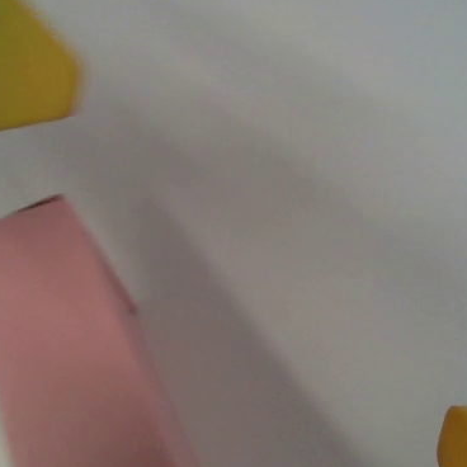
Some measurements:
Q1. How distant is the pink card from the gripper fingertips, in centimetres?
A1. approx. 6.0 centimeters

